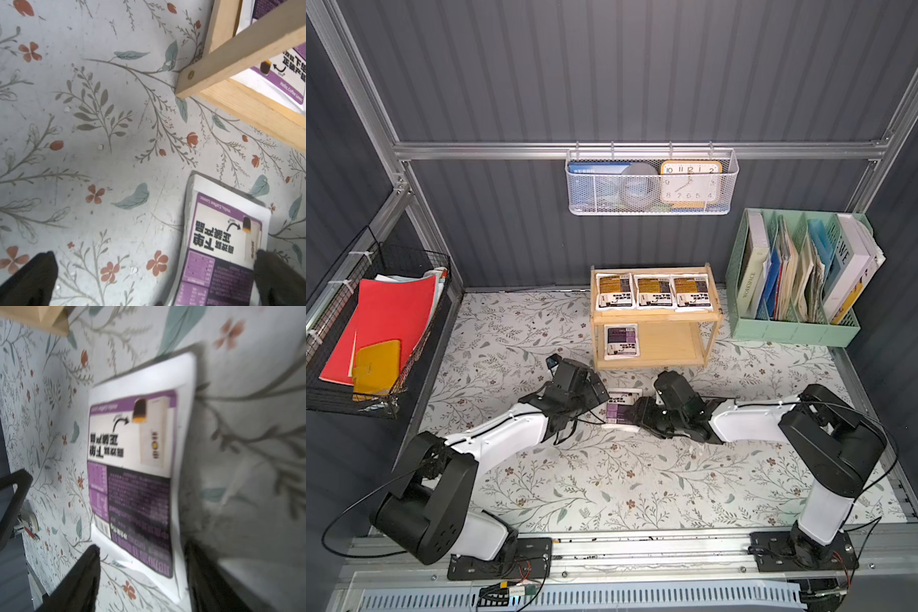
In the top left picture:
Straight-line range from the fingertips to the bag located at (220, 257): 11.0 cm.
